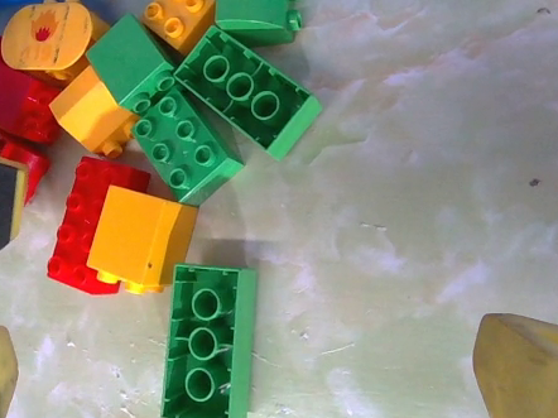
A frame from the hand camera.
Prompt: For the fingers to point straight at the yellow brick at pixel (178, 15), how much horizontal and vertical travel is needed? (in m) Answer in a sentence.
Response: Along its own axes, the gripper should go toward the yellow brick at pixel (178, 15) by 0.030 m left and 0.031 m up.

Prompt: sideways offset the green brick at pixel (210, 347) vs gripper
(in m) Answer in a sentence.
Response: The left-right offset of the green brick at pixel (210, 347) with respect to the end effector is 0.012 m left.

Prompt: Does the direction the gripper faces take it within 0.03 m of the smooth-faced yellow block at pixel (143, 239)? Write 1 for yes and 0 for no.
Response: 0

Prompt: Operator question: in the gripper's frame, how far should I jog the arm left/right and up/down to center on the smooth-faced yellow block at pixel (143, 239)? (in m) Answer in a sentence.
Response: The sideways and vertical offset from the gripper's axis to the smooth-faced yellow block at pixel (143, 239) is 0.042 m left and 0.052 m down.

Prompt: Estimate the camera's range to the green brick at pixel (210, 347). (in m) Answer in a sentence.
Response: The scene depth at the green brick at pixel (210, 347) is 0.207 m.

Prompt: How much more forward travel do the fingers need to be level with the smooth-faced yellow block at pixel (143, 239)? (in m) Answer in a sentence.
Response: To be level with the smooth-faced yellow block at pixel (143, 239), the gripper must still advance 0.109 m.

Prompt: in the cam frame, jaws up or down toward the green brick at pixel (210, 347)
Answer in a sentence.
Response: In the gripper's camera frame, the direction toward the green brick at pixel (210, 347) is down.

